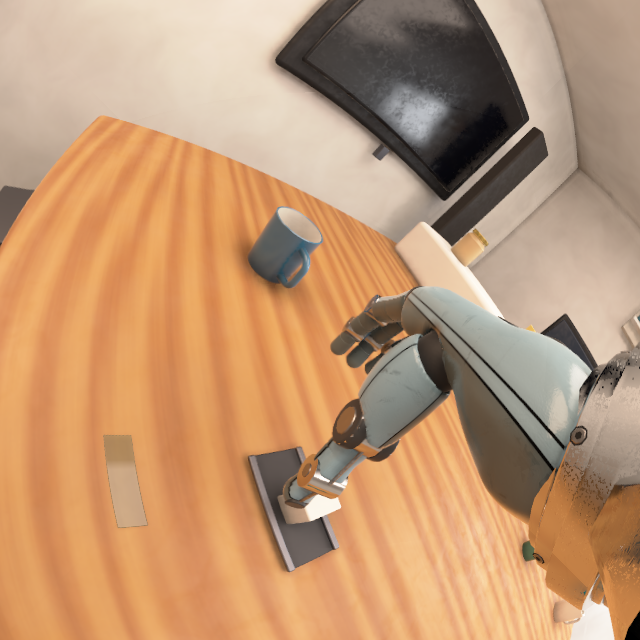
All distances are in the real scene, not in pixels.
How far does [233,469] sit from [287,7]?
141.1 cm

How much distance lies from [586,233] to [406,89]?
7.888ft

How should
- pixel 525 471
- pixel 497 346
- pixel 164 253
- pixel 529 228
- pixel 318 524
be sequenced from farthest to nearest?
pixel 529 228 → pixel 164 253 → pixel 318 524 → pixel 497 346 → pixel 525 471

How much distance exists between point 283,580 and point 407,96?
1.630 metres

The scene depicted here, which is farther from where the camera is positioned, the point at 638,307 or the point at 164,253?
the point at 638,307

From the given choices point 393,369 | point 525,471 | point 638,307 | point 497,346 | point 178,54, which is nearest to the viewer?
point 525,471

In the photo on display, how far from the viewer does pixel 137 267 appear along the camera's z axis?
295 millimetres

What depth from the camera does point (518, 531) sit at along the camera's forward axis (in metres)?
0.454

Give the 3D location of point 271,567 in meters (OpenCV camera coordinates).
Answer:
(-0.043, 0.218, 0.187)

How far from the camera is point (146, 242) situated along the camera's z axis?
0.326 meters

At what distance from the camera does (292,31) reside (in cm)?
74.6

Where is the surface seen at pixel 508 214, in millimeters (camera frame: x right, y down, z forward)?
(1823, -1020, 2265)

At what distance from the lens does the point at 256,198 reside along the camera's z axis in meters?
0.611

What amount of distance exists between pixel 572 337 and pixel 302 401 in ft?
6.451

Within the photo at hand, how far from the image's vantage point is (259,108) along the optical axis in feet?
3.328

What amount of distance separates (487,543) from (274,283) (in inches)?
24.59

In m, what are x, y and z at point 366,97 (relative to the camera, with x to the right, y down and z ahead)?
(0.209, -1.001, 1.025)

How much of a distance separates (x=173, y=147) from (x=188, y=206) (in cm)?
25.3

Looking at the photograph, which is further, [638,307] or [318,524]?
[638,307]

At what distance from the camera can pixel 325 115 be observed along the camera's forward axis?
3.733ft

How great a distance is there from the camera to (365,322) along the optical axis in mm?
214

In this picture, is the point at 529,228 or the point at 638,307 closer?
the point at 638,307

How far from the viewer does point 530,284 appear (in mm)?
2367
